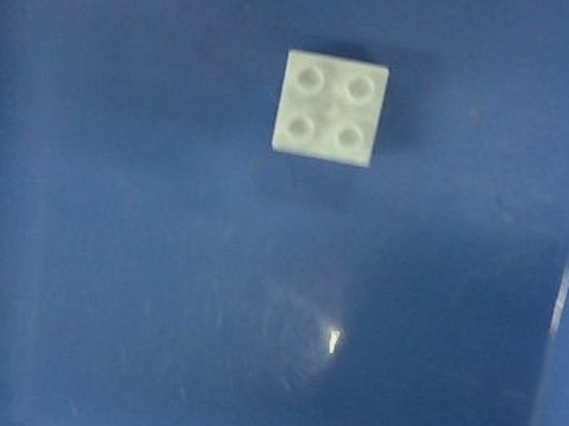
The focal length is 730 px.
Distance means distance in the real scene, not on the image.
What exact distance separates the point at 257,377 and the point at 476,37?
14.4cm

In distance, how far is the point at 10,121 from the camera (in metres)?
0.261

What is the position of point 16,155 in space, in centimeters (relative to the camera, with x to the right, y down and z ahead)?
(-9.5, -2.0, 26.3)

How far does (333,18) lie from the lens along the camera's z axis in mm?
245

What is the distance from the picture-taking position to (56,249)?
0.886 feet

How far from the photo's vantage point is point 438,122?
0.249 meters

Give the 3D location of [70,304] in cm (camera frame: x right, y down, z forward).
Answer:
(-7.9, 3.4, 27.4)

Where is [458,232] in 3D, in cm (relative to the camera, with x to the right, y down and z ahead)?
(6.1, 0.7, 25.7)

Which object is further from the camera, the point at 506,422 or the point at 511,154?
the point at 506,422

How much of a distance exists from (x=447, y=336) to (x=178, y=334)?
99mm

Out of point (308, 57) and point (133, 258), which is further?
point (133, 258)

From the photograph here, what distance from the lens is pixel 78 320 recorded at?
0.275 metres

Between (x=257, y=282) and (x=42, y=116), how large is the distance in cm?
9.6

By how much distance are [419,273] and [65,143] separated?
13.3cm

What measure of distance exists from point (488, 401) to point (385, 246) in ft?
0.233

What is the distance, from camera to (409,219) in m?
0.257

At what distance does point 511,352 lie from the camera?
0.869ft

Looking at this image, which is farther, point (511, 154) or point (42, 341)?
point (42, 341)

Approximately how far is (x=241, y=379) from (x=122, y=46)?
127 millimetres

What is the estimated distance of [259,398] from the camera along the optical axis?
27.6 cm

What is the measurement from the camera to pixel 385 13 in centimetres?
24.3
